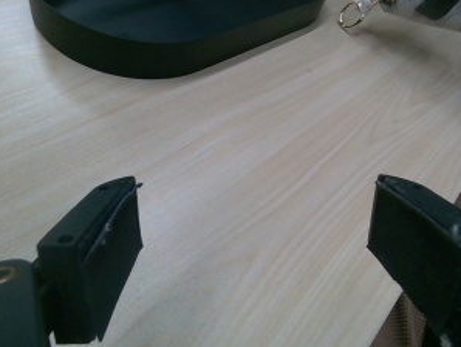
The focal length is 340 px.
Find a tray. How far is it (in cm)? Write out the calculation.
Pixel: (204, 19)
Edge pixels: (40, 34), (288, 34)
Size in the image = 288 - 40 = 248 px
True size ≈ 20.2 cm
Depth = focal length × true size / size in the image = 340 × 20.2 / 248 = 27.7 cm
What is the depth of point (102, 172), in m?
0.181
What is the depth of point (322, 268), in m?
0.181
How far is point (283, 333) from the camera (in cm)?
15.7
